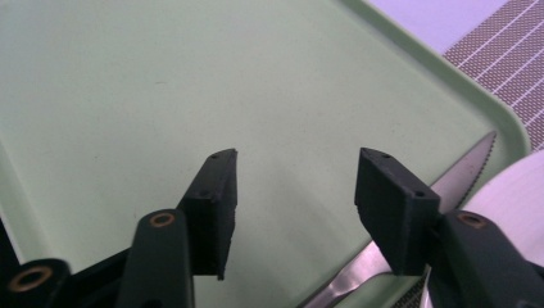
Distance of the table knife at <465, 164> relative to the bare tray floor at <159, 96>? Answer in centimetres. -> about 19.6 cm
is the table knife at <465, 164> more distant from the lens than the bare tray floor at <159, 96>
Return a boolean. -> false
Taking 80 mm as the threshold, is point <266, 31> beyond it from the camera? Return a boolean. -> true
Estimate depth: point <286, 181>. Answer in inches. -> about 6.5 in
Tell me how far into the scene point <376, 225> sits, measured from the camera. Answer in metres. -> about 0.088 m
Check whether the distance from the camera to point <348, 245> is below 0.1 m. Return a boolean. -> false
